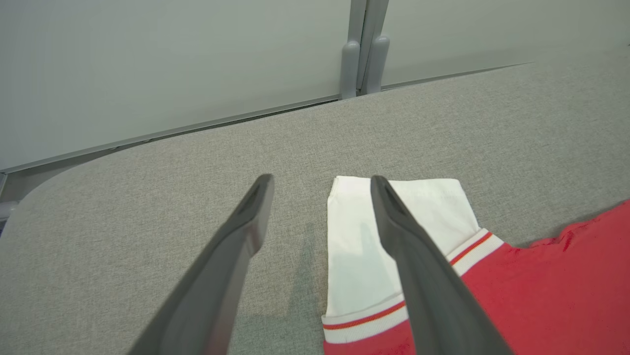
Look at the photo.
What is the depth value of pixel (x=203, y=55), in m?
0.457
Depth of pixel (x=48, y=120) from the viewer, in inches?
19.5
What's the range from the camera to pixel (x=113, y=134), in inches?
22.6
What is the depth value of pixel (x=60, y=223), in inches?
9.3
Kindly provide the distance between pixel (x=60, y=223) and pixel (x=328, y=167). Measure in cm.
28.7
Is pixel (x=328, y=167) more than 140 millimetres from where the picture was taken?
Yes.
